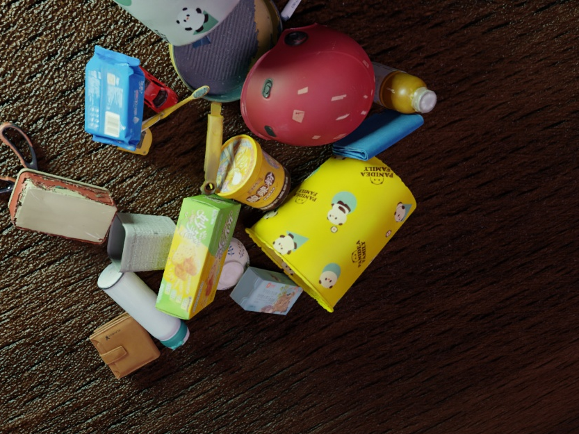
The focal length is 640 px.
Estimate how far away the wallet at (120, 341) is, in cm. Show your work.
Opposite edges: (110, 320), (139, 368)
Actual span parallel to the image plane ≈ 11.5 cm
Apparent span = √((139 - 110)² + (368 - 320)²) = 56 px
Distance = focal length · actual span / apparent span = 640 · 11.5 / 56 = 131.4 cm
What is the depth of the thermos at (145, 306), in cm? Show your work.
Opposite edges: (104, 268), (185, 342)
Actual span parallel to the image plane ≈ 21.6 cm
Apparent span = √((185 - 104)² + (342 - 268)²) = 110 px
Distance = focal length · actual span / apparent span = 640 · 21.6 / 110 = 125.7 cm
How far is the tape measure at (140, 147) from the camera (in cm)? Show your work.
Opposite edges: (119, 150), (149, 129)
Actual span parallel to the image plane ≈ 6.4 cm
Apparent span = √((149 - 119)² + (150 - 129)²) = 37 px
Distance = focal length · actual span / apparent span = 640 · 6.4 / 37 = 110.7 cm
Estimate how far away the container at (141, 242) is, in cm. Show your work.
Opposite edges: (107, 242), (171, 242)
Actual span parallel to the image plane ≈ 11.8 cm
Apparent span = 171 - 107 = 64 px
Distance = focal length · actual span / apparent span = 640 · 11.8 / 64 = 118.0 cm
